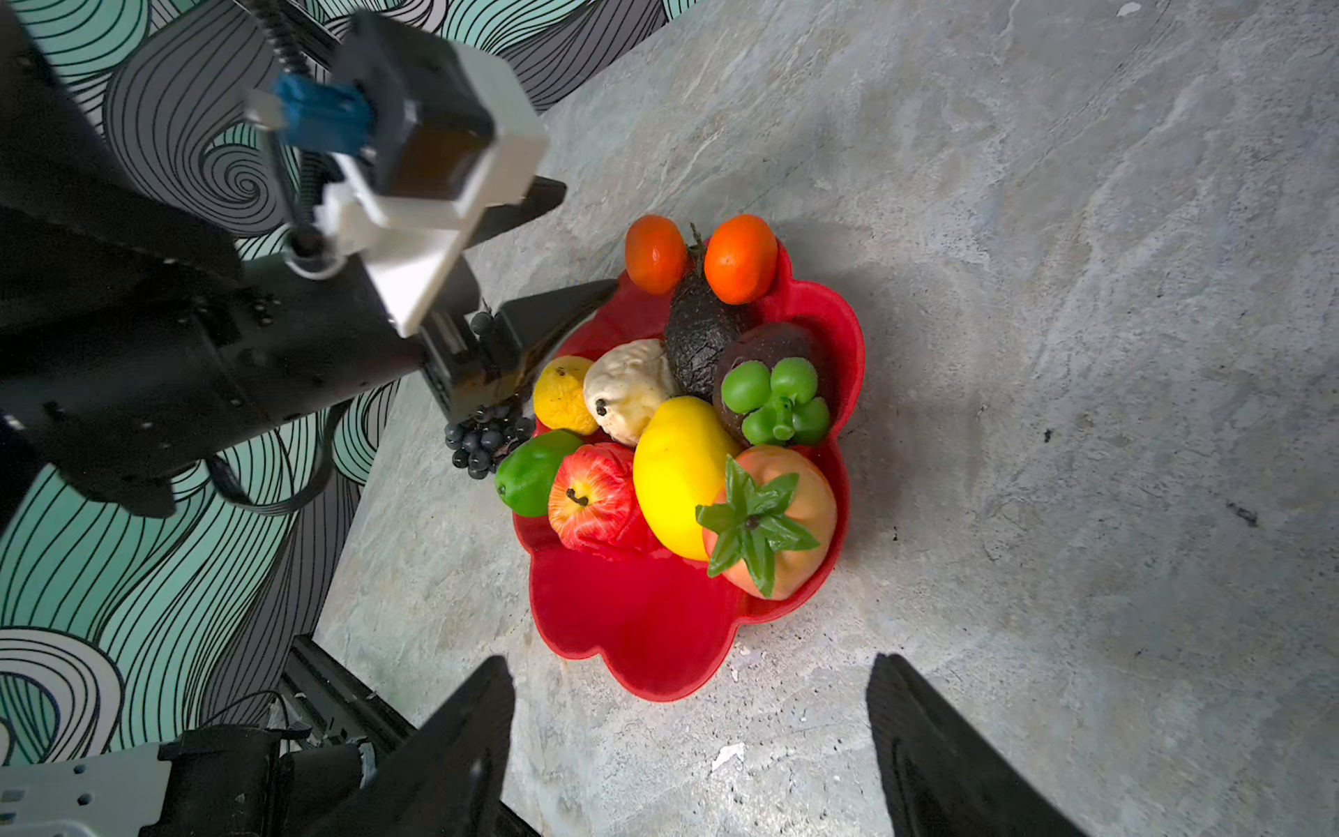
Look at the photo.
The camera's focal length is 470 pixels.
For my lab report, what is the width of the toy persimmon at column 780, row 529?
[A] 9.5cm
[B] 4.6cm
B
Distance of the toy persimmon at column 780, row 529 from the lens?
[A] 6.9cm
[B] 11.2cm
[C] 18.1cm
C
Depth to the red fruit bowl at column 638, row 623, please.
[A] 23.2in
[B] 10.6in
B
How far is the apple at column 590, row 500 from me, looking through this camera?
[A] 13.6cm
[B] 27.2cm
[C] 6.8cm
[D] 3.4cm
B
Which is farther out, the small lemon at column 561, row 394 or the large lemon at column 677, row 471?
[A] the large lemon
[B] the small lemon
B
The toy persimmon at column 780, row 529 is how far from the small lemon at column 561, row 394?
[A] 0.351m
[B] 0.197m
B
